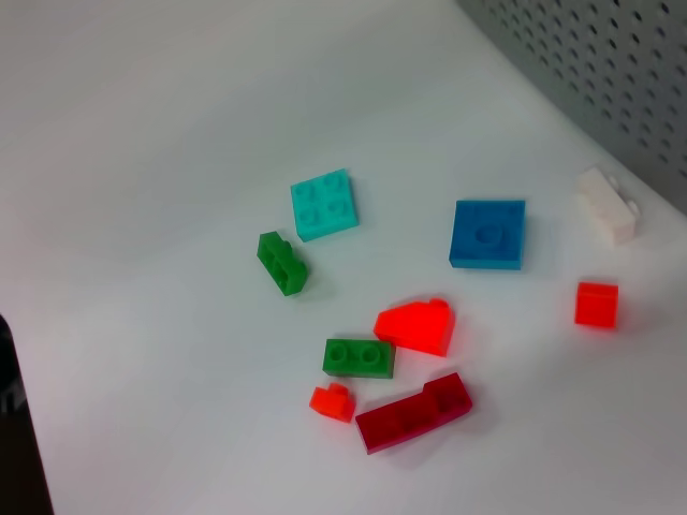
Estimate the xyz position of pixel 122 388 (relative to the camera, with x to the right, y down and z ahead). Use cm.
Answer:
(-11.9, 6.7, 34.4)

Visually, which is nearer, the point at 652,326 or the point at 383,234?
the point at 652,326

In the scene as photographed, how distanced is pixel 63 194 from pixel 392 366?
25.2 centimetres

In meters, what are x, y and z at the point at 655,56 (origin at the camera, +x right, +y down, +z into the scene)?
(0.104, -0.070, 0.223)

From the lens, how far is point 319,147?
368 millimetres

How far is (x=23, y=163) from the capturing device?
17.44 inches

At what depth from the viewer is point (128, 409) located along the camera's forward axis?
33.7 centimetres

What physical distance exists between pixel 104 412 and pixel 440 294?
0.185 m

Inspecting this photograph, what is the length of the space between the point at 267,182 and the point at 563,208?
0.527ft

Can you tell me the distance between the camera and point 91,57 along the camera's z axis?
1.529 feet

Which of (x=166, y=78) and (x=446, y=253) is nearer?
(x=446, y=253)

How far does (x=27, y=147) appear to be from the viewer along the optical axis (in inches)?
17.67

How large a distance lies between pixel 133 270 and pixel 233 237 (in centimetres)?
6.3

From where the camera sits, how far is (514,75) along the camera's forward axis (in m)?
0.344

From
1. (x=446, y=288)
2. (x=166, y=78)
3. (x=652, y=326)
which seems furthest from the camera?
(x=166, y=78)

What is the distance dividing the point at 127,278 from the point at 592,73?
264mm

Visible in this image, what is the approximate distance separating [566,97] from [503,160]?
0.043 meters

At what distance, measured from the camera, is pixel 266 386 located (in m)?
0.317

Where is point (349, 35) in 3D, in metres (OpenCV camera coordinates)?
(-0.001, -0.136, 0.395)

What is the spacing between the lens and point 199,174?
0.388 metres

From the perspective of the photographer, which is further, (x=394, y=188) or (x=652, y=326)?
(x=394, y=188)

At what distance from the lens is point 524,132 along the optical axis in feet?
1.080

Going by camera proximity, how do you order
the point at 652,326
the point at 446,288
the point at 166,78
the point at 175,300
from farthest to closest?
the point at 166,78 > the point at 175,300 > the point at 446,288 > the point at 652,326
